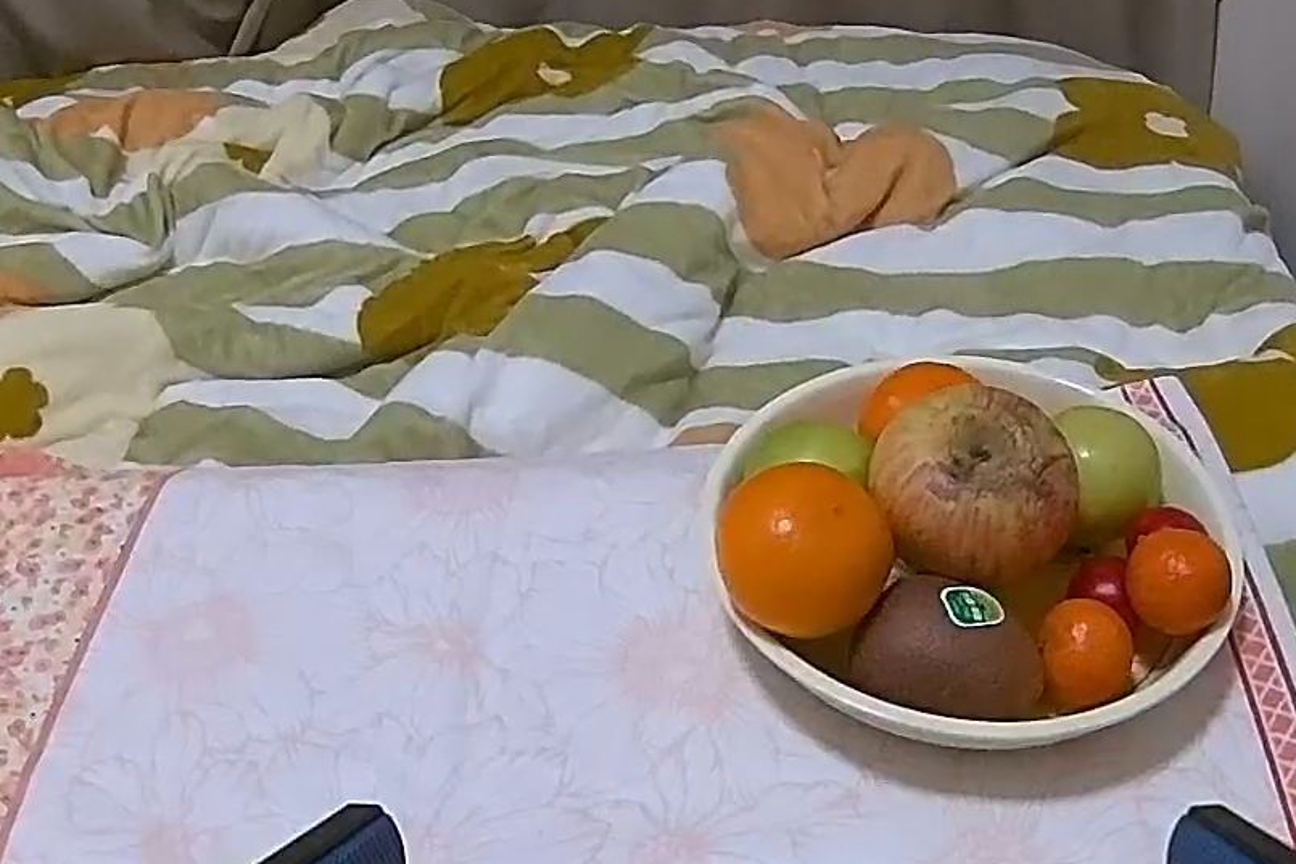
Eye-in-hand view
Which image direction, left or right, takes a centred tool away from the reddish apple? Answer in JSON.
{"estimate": "left"}
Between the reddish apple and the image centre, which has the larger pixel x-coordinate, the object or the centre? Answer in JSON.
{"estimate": "the object"}
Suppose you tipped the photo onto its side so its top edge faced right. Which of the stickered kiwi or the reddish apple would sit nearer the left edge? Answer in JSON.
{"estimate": "the stickered kiwi"}
